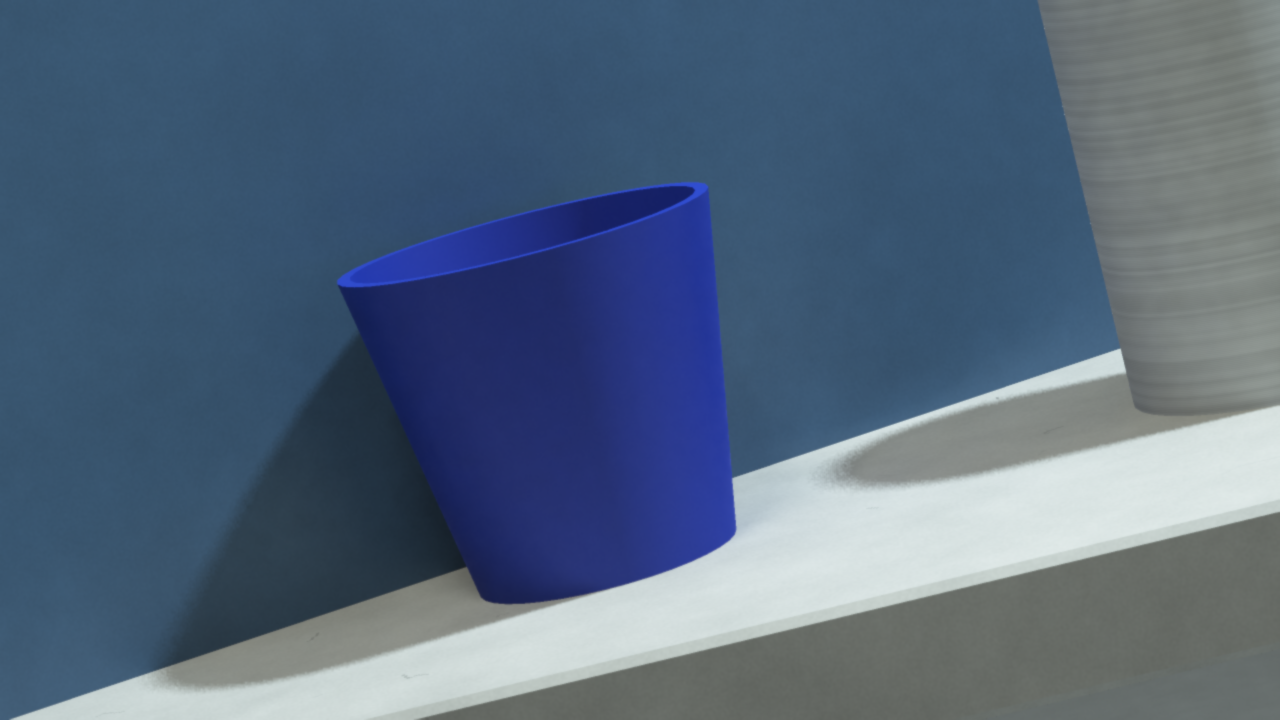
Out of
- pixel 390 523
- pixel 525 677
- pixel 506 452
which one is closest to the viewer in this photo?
pixel 525 677

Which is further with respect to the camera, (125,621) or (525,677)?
(125,621)

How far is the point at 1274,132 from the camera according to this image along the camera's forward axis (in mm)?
847

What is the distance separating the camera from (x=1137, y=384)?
88.7 centimetres

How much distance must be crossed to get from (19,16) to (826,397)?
0.220 meters

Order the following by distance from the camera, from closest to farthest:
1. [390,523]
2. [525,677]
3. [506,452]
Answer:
[525,677], [506,452], [390,523]

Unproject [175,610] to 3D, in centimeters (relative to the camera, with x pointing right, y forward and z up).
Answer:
(-10.7, 88.6, -5.8)

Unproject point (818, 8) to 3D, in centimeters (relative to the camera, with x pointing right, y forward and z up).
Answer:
(4.4, 94.0, 8.6)

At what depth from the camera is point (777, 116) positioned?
93.7 cm

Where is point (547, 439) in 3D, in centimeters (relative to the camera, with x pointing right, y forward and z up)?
(-2.0, 83.5, -1.7)

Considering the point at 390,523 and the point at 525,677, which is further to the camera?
the point at 390,523

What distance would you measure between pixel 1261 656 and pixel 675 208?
3.192m

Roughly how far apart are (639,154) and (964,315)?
0.317 feet

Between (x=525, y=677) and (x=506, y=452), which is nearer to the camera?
(x=525, y=677)

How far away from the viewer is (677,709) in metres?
0.777

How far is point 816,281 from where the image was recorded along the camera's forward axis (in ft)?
3.094

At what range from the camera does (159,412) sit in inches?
34.72

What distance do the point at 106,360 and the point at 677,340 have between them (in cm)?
13.5

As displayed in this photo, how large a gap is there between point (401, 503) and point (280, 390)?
40 millimetres

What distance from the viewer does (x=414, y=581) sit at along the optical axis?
2.977ft

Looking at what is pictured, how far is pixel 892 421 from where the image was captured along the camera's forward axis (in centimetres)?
95.3

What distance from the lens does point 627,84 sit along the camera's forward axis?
92.2 centimetres

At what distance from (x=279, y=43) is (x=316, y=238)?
0.046 meters
